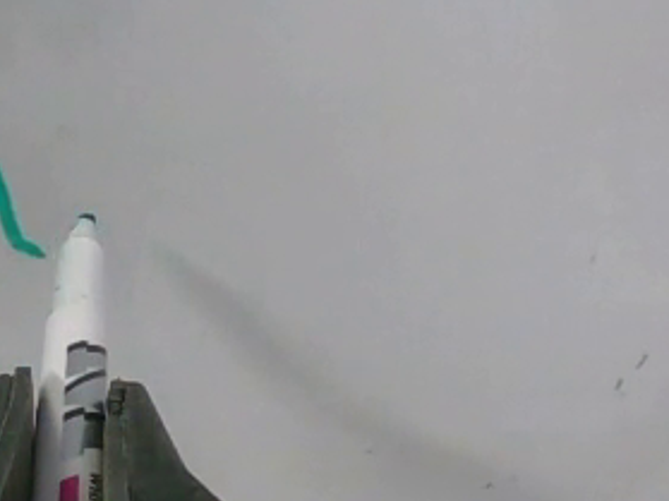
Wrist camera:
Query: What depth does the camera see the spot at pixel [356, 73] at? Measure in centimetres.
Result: The spot at pixel [356, 73] sits about 20.5 centimetres away.
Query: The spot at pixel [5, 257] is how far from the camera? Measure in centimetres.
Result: The camera is 20.3 centimetres from the spot at pixel [5, 257].
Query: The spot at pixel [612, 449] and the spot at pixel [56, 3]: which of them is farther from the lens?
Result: The spot at pixel [612, 449] is further away.
